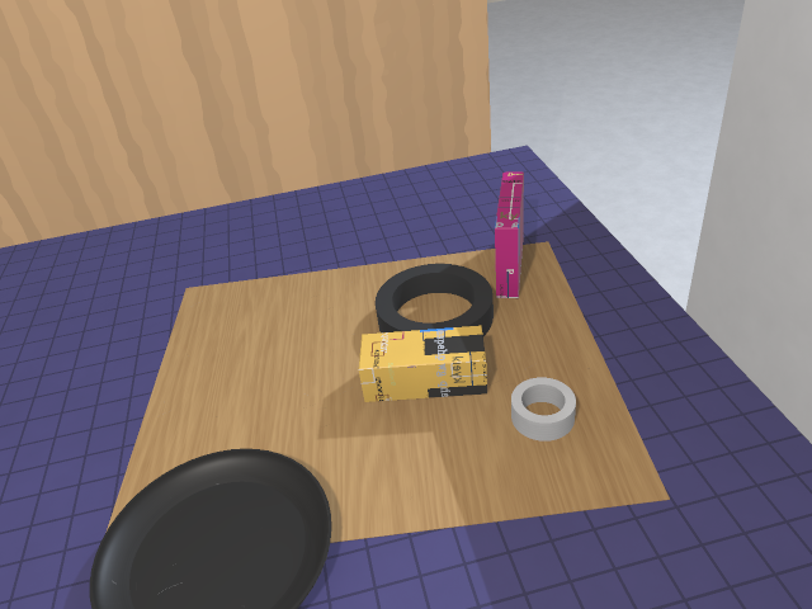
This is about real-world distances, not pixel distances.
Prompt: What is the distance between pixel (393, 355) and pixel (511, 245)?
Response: about 155 mm

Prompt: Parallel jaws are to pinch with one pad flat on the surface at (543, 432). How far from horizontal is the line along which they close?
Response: about 0 degrees

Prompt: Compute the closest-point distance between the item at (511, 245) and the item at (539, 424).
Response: about 127 mm

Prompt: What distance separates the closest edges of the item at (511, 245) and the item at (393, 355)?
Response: about 86 mm

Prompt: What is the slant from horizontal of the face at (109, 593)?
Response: about 29 degrees

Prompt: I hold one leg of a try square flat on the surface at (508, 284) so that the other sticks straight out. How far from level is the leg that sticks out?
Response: about 0 degrees

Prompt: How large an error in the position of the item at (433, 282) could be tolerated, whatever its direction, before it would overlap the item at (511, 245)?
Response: about 9 mm

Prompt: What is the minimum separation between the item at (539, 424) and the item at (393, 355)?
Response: about 25 mm

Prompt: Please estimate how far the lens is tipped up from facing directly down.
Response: about 53 degrees

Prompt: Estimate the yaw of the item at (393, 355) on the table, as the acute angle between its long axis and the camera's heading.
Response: about 85 degrees

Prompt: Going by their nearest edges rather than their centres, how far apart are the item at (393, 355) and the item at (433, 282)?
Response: about 8 mm

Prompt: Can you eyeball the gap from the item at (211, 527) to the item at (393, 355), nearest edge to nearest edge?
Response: about 82 mm

